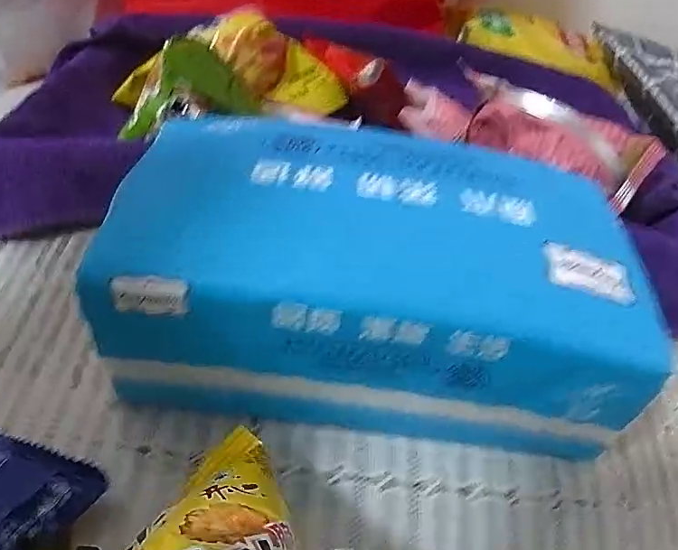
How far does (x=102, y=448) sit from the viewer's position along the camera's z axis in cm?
14.6

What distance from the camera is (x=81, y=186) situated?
208mm

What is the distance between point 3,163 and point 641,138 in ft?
0.92

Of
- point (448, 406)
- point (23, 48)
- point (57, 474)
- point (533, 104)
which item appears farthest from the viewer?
point (23, 48)

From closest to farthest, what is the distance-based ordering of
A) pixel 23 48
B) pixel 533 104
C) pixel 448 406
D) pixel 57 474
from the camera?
pixel 57 474 < pixel 448 406 < pixel 533 104 < pixel 23 48

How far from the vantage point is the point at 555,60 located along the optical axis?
1.221 feet

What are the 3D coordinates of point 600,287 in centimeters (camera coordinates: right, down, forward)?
(6.9, -0.1, 13.6)

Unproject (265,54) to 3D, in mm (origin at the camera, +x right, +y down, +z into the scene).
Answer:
(-29, -107, 251)

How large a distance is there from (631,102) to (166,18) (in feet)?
1.08

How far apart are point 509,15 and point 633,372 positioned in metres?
0.36

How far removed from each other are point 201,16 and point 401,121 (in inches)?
7.54

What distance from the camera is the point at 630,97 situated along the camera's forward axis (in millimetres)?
354

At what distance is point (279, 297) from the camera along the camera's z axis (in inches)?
4.85

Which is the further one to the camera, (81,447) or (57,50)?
(57,50)

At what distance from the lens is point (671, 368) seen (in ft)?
0.41

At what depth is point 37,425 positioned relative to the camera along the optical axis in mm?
148

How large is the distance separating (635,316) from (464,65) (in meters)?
0.27

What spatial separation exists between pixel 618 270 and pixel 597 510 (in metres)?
0.07

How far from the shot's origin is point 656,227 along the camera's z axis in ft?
0.78

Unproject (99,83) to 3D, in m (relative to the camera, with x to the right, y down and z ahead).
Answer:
(-0.131, -0.121, 0.297)

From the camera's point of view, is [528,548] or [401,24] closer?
[528,548]

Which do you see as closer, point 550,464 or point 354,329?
point 354,329

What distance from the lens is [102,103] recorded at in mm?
288
